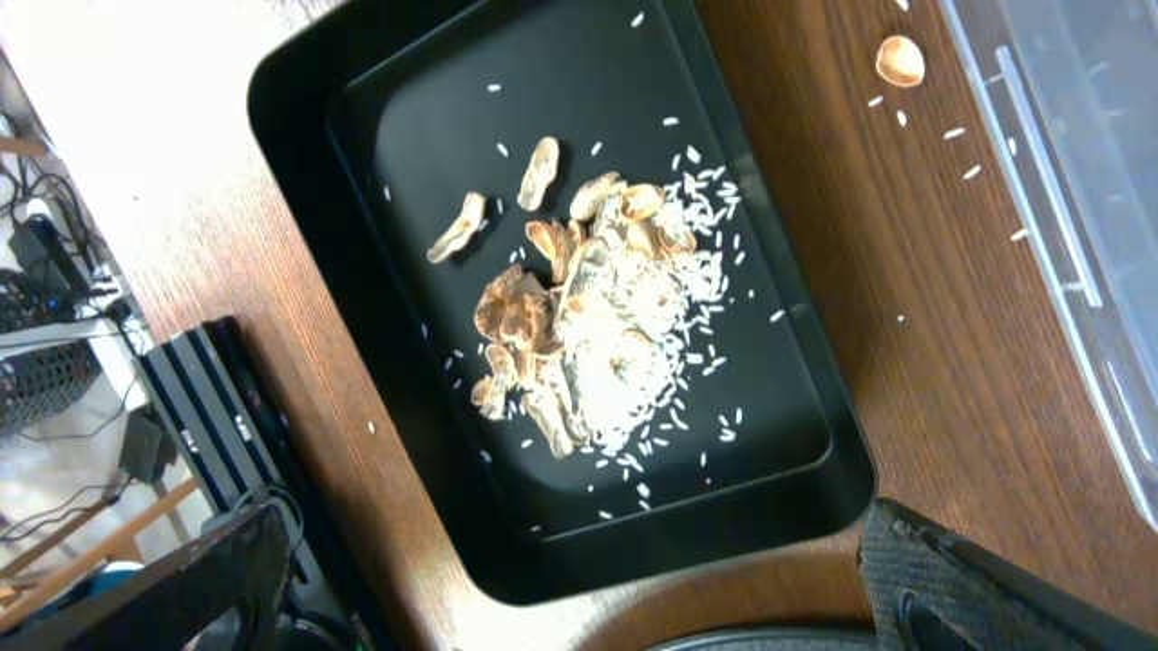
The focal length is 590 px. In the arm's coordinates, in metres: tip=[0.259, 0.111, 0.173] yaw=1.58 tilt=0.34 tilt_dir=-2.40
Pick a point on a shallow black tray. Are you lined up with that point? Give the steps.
Shallow black tray: at (375, 114)
Spot straight below the gripper: (670, 325)
Gap right in the image ≈ -0.142 m
Gap up in the image ≈ 0.093 m
Image right, in the arm's axes = (cos(yaw), sin(yaw)) = (cos(1.58), sin(1.58)) = (-0.009, 1.000)
Image up, in the arm's axes = (-sin(yaw), cos(yaw)) = (-1.000, -0.009)
Move = gap right × image right + gap up × image up = -0.142 × (-0.009, 1.000) + 0.093 × (-1.000, -0.009) = (-0.092, -0.143) m
Goal = tip + move = (0.259, 0.111) + (-0.092, -0.143) = (0.167, -0.032) m
Length of the move = √((-0.092)² + (-0.143)²) = 0.170 m
Lined up (within 0.02 m)? 0.170 ≥ 0.02, so no
